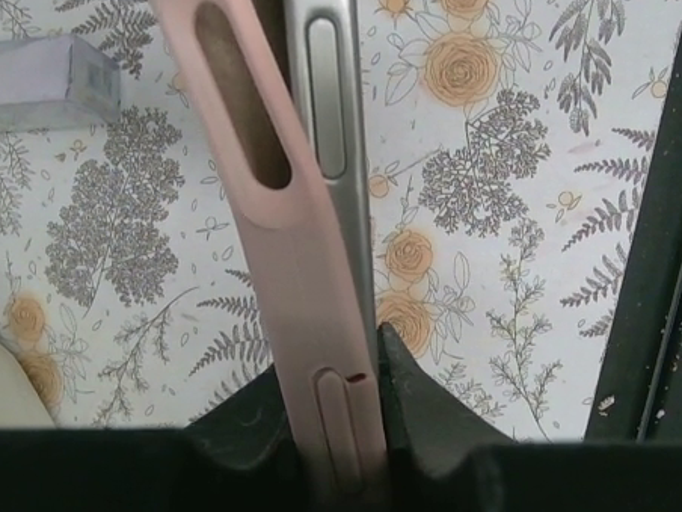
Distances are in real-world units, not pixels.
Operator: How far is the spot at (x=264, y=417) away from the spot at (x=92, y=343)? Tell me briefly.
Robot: ~32.4cm
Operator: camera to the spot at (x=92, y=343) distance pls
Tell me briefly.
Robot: 37.3cm.
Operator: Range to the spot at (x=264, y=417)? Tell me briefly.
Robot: Looks like 8.5cm.
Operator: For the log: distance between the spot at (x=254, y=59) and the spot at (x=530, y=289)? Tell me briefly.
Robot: ~27.9cm
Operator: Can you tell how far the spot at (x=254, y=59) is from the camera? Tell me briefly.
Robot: Looks like 6.7cm.
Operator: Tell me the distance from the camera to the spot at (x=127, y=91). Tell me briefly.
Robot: 36.0cm, roughly.
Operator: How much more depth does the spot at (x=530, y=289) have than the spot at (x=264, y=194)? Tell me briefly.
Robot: Just about 25.5cm.
